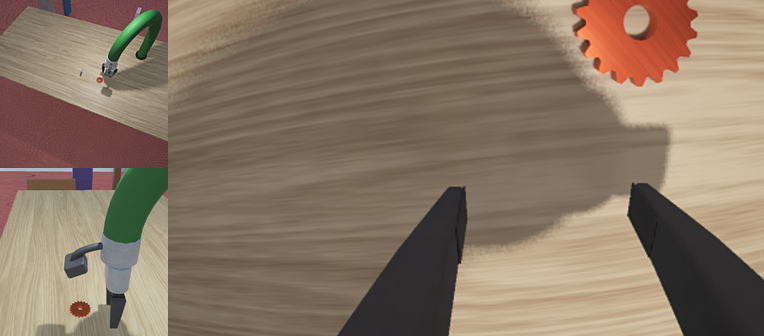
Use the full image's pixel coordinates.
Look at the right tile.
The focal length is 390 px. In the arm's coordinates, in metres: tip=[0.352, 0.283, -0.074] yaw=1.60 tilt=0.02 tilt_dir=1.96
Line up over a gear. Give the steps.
Gear: pixel (611, 14)
Going straight down, the gripper lands at: (545, 183)
Gap right in the picture ≈ 0.022 m
Gap up in the picture ≈ 0.071 m
Picture right, in the arm's axes = (cos(yaw), sin(yaw)) = (cos(1.60), sin(1.60)) = (-0.029, 1.000)
Picture up, in the arm's axes = (-sin(yaw), cos(yaw)) = (-1.000, -0.029)
Move = gap right × picture right + gap up × picture up = 0.022 × (-0.029, 1.000) + 0.071 × (-1.000, -0.029) = (-0.072, 0.020) m
Target = tip + move = (0.352, 0.283) + (-0.072, 0.020) = (0.280, 0.303) m
Distance to move = √((-0.072)² + 0.020²) = 0.075 m
Already lined up (within 0.02 m)? 0.075 ≥ 0.02, so no
